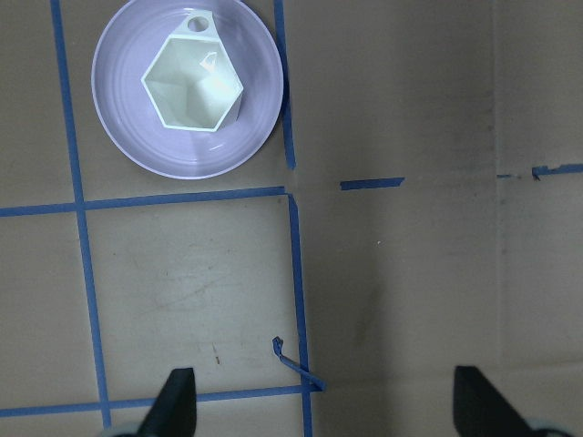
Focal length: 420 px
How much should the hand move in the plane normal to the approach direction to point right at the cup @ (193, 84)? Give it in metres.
Move the gripper 0.122 metres left and 0.173 metres up.

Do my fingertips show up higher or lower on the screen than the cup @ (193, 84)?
The fingertips are lower in the picture.

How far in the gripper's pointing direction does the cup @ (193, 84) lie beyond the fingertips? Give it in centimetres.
I'd say 31.7 centimetres.

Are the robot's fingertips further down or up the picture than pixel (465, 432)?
In the picture, the robot's fingertips appear further up.

